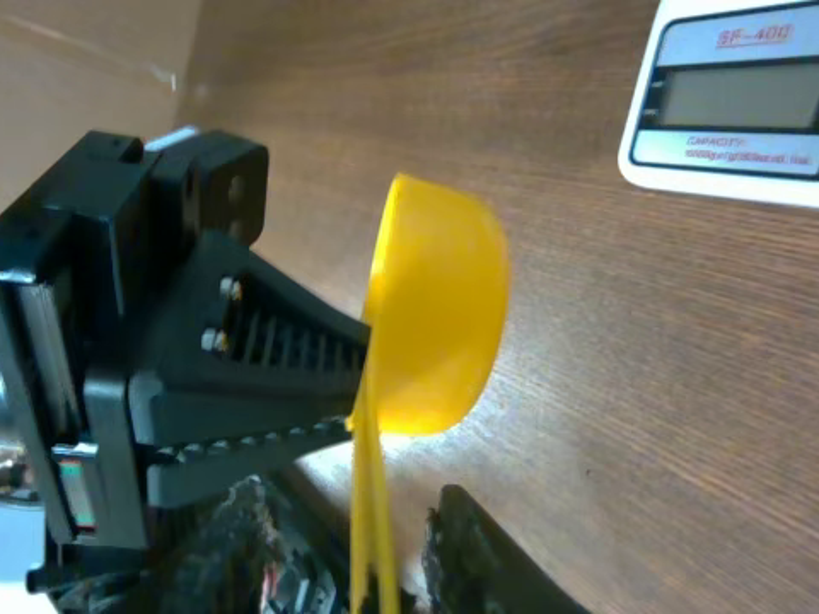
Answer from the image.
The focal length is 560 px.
Question: In a straight line, how far is the scale at x=765, y=120 from the fingertips? Tell me briefly.
Answer: Right now, the scale at x=765, y=120 is 19.7 cm from the gripper tips.

Question: Measure how far the yellow scoop at x=439, y=275 is from the gripper's fingertips. Tell me briefly.
Answer: The Euclidean distance from the gripper fingertips to the yellow scoop at x=439, y=275 is 5.6 cm.

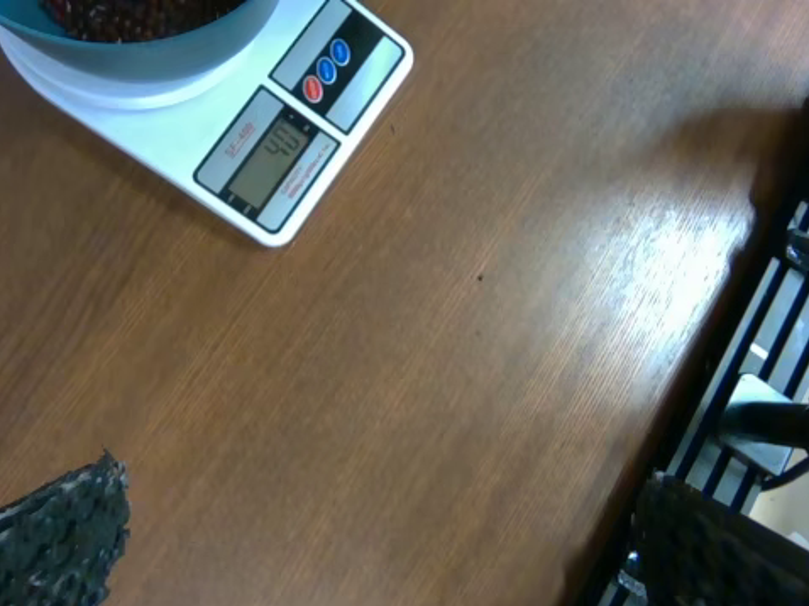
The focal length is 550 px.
Question: In a straight line, how far is the scale at x=247, y=132 from the fingertips? Tell me briefly.
Answer: Right now, the scale at x=247, y=132 is 26.3 cm from the gripper tips.

